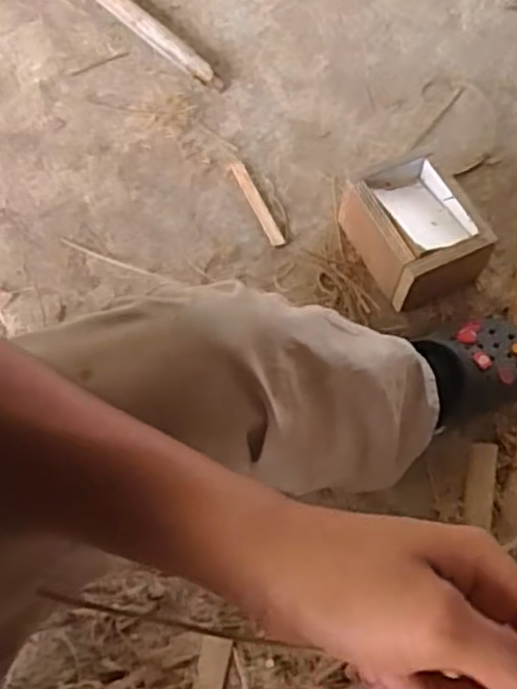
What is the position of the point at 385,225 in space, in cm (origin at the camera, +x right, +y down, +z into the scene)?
(15.1, -14.5, 82.5)

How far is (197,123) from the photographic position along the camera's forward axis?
3.294 feet

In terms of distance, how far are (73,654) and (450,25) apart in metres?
1.014

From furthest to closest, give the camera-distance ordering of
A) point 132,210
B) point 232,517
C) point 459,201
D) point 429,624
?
1. point 132,210
2. point 459,201
3. point 232,517
4. point 429,624

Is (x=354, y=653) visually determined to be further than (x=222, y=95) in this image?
No

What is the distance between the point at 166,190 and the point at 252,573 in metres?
0.752

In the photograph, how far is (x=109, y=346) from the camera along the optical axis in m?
0.395

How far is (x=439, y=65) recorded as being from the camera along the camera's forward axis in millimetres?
1056

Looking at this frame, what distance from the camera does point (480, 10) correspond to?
1.098 m

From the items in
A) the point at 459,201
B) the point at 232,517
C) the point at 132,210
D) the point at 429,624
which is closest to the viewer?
the point at 429,624

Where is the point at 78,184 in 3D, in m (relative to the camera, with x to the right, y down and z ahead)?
(-0.244, -0.223, 0.959)

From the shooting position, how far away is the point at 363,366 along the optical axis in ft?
1.829

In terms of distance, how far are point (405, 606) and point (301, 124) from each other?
86.0cm

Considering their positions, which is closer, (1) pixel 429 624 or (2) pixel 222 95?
(1) pixel 429 624

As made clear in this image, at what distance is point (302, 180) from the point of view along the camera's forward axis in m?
0.968

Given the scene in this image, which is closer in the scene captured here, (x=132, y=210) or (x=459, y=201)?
(x=459, y=201)

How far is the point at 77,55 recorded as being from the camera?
1.055 meters

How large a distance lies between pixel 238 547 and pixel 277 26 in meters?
0.981

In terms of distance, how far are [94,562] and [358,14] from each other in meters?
0.947

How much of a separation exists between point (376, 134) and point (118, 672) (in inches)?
29.10

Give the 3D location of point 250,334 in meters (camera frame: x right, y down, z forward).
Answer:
(-0.004, -0.008, 0.402)

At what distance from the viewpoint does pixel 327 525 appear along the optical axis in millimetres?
285

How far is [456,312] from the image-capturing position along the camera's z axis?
89.3 centimetres
